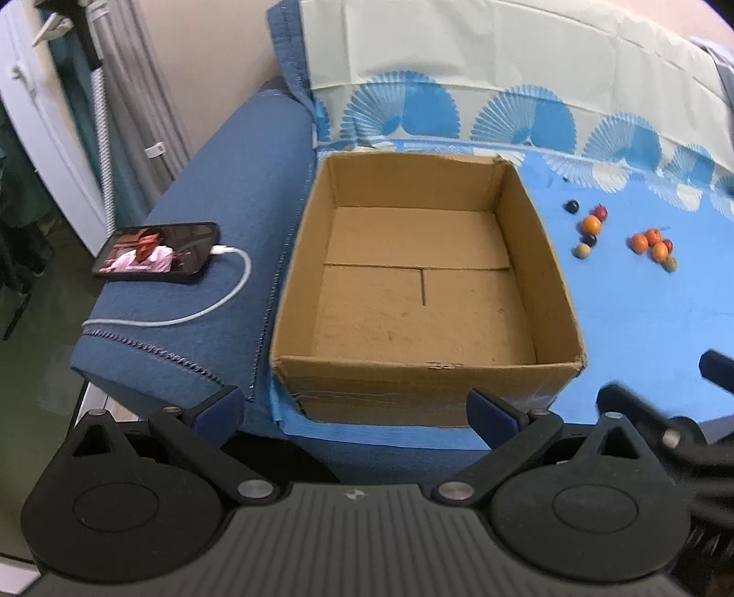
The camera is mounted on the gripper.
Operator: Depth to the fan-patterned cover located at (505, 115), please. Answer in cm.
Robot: Around 60.9 centimetres.
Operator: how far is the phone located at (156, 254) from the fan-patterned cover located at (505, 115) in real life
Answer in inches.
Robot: About 27.9 inches apart.
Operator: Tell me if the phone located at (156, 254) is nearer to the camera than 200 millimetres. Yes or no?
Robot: No
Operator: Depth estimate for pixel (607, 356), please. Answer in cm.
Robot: About 37.2 centimetres.
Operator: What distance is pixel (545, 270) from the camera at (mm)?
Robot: About 338 millimetres from the camera.
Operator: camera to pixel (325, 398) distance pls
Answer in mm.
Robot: Roughly 315 millimetres from the viewpoint.
